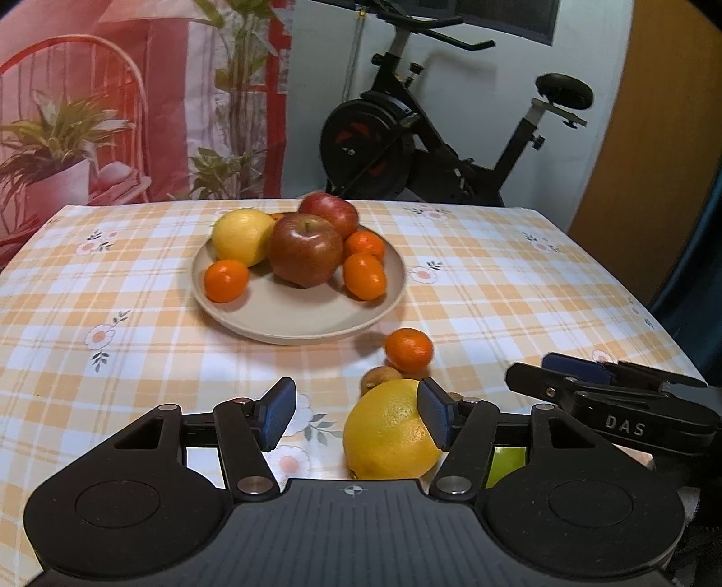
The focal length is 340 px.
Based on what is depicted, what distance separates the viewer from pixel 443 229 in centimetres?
44.5

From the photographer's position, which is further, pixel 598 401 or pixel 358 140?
pixel 358 140

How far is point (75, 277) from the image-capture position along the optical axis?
27.9 centimetres

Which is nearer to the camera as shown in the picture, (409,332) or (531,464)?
(531,464)

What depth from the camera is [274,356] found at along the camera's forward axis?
24.7cm

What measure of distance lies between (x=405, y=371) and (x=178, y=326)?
18.7 centimetres

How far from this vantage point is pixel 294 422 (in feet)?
0.683

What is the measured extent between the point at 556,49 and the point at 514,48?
0.179 metres

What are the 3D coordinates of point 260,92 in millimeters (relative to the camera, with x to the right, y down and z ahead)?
(-256, -587, 773)

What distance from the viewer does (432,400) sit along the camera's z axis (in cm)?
12.1

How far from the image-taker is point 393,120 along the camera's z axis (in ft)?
3.777

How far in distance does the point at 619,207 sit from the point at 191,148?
104.0 cm

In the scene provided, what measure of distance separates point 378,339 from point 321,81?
1486 mm

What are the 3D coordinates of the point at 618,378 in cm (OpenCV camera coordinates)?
(19.0, 5.2, 18.3)

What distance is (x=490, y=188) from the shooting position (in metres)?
1.082

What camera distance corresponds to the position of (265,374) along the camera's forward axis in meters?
0.234

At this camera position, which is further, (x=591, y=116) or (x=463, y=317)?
(x=591, y=116)

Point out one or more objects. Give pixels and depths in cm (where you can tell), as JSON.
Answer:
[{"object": "exercise bike", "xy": [433, 136], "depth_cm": 111.8}, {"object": "big yellow-orange citrus", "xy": [386, 436], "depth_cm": 15.2}, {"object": "beige plate", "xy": [289, 323], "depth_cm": 27.0}, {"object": "printed backdrop", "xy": [136, 113], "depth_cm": 48.5}, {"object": "green apple", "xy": [508, 463]}, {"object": "loose tangerine", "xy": [409, 350], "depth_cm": 23.3}]
